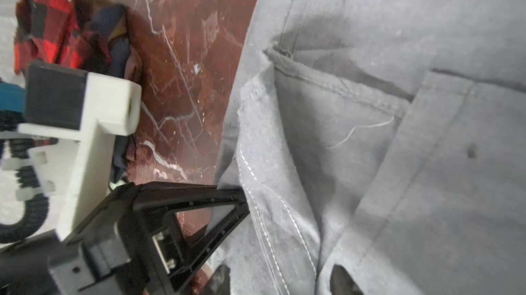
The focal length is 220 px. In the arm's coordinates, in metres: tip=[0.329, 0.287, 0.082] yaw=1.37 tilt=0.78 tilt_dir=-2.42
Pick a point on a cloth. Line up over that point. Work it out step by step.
Cloth: at (410, 142)
Going straight down, the gripper lands at: (330, 232)
Error right in the image ~ 0.043 m
Error up in the image ~ 0.054 m
Image right, in the arm's axes = (cos(yaw), sin(yaw)) = (cos(1.37), sin(1.37)) = (0.199, 0.980)
Image up, in the arm's axes = (-sin(yaw), cos(yaw)) = (-0.980, 0.199)
Move = error right * image right + error up * image up = 0.043 * (0.199, 0.980) + 0.054 * (-0.980, 0.199) = (-0.044, 0.053) m
Goal = tip + move = (0.329, 0.287) + (-0.044, 0.053) = (0.285, 0.340) m
Distance to move = sqrt((-0.044)**2 + 0.053**2) = 0.069 m
Lined up before the move (within 0.02 m)? 0.069 >= 0.02, so no
